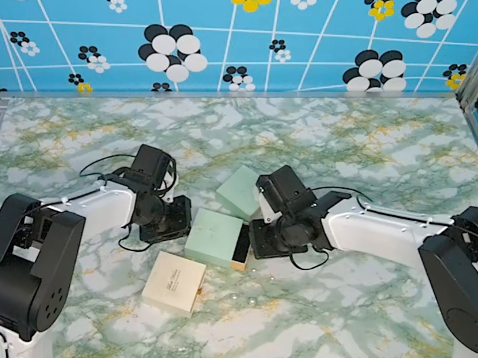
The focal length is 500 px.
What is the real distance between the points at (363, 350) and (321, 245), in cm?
27.0
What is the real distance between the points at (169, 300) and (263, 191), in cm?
26.0
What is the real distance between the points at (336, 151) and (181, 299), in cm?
49.1
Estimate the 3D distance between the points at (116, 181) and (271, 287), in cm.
37.7
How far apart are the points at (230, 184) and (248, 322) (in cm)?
27.6
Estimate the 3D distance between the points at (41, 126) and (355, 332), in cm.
79.4
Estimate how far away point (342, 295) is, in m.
0.908
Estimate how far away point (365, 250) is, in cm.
63.9
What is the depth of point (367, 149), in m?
1.125
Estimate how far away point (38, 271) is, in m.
0.516
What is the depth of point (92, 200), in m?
0.632
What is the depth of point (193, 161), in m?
1.105
